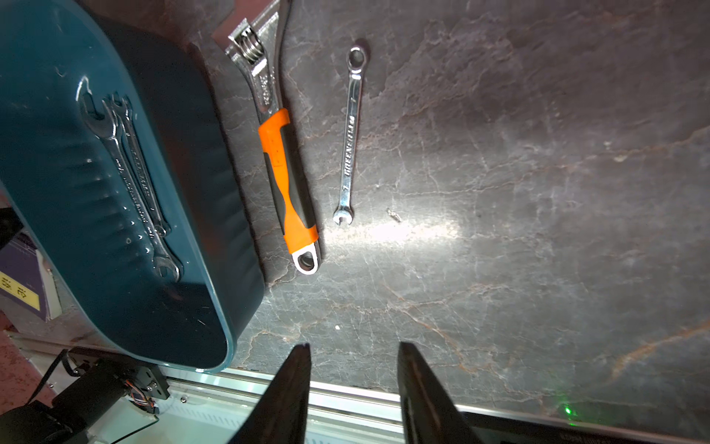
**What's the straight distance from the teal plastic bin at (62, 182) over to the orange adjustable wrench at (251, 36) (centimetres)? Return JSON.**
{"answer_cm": 21.0}

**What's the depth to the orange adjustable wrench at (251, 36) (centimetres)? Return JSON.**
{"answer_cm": 15.2}

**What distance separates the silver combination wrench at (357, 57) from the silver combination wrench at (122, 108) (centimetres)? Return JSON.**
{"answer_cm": 20.3}

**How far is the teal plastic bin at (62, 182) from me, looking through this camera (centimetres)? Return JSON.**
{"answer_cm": 21.3}

